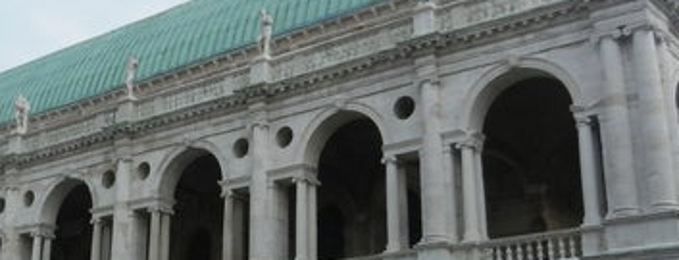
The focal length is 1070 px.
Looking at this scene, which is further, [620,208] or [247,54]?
[247,54]

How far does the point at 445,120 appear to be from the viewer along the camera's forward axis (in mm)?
25942

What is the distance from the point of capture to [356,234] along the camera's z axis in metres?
33.4

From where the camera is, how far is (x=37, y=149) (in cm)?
3466

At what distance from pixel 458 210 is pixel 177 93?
10315 mm

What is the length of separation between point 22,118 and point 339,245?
12.0m

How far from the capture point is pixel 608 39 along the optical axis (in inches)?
941

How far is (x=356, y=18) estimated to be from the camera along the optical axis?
112 feet

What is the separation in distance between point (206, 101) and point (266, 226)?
4.56 m

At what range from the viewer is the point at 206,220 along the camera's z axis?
36.4 meters

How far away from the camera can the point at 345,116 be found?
92.9 feet

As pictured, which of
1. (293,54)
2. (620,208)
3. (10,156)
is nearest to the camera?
(620,208)

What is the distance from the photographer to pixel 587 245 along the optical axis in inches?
901

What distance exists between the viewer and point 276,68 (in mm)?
29974

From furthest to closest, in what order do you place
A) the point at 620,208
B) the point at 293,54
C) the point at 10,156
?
1. the point at 10,156
2. the point at 293,54
3. the point at 620,208

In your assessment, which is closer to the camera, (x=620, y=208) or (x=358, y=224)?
(x=620, y=208)

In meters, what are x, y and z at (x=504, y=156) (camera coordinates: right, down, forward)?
(4.80, 0.78, 32.10)

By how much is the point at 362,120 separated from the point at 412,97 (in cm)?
357

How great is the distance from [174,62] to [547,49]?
18116mm

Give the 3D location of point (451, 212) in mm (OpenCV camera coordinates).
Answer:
(2543, 1904, 25142)

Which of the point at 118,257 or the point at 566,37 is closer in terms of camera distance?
the point at 566,37

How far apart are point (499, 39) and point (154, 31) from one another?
20611mm

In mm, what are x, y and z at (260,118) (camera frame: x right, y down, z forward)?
(-2167, -315, 29327)
